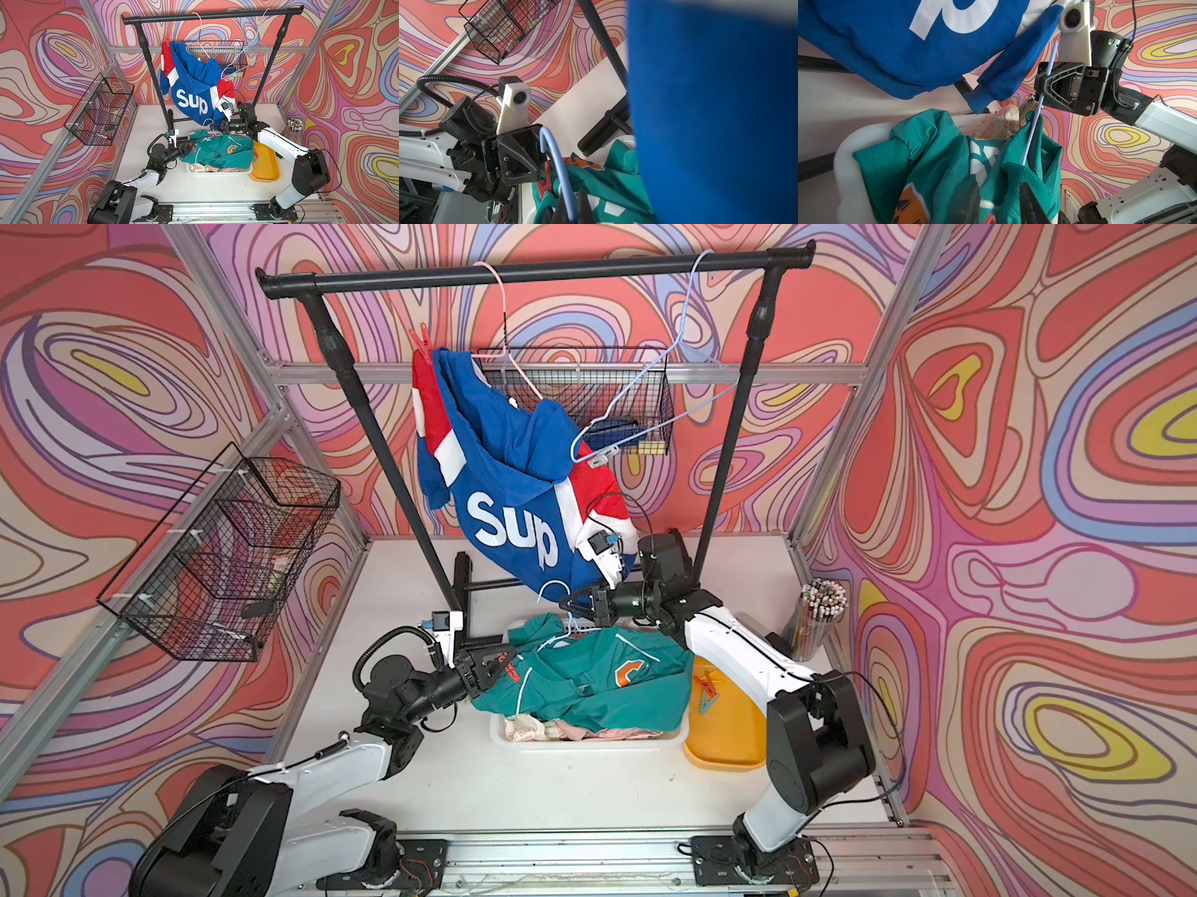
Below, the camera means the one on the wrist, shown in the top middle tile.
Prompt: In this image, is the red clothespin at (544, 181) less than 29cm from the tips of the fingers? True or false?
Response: True

